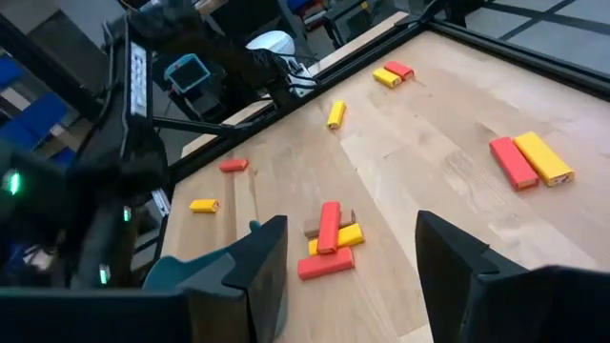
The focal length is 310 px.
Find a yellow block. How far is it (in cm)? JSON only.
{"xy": [556, 172], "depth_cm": 32.2}
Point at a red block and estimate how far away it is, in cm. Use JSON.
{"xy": [331, 208], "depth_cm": 42.9}
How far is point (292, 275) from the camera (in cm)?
41.9
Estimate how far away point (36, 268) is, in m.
0.22
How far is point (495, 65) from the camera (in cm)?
50.3
